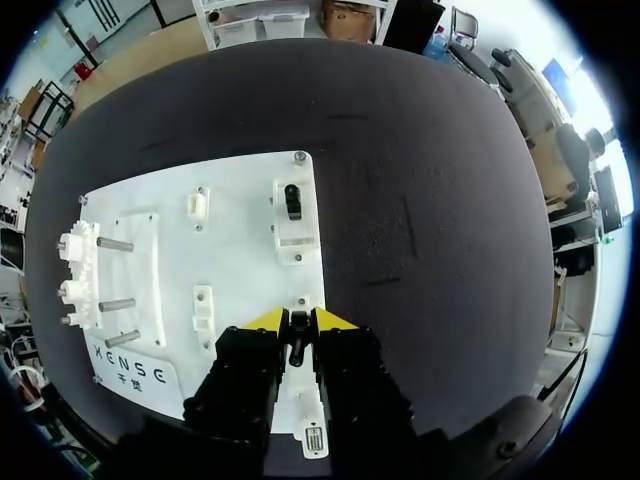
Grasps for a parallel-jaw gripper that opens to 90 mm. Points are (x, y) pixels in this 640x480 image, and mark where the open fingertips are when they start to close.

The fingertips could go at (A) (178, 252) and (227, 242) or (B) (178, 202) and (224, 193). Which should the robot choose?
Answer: B

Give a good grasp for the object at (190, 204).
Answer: [[182, 210], [218, 207]]

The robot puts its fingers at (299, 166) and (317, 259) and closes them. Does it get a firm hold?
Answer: Yes

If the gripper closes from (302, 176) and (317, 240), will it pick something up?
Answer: Yes

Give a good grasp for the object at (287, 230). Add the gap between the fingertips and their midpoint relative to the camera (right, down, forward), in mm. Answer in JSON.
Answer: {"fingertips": [[262, 212], [324, 204]], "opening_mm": 41, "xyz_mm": [-10, -17, 137]}

